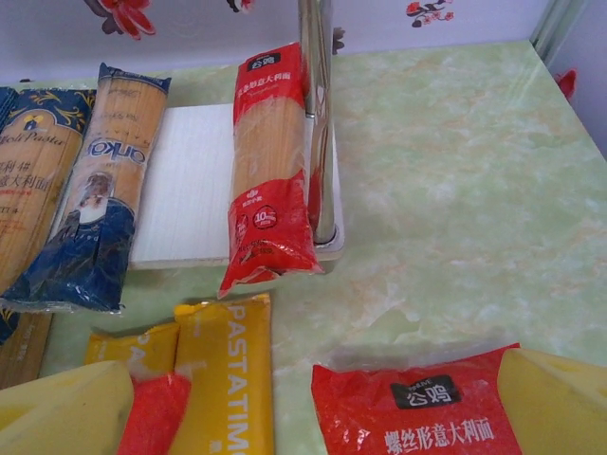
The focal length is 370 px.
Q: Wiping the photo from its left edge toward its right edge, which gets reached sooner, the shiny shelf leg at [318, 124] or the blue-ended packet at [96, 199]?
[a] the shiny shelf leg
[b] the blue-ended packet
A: b
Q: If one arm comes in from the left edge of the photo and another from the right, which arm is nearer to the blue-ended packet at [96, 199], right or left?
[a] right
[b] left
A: b
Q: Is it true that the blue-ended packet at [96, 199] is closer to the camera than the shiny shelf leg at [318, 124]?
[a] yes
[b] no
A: b
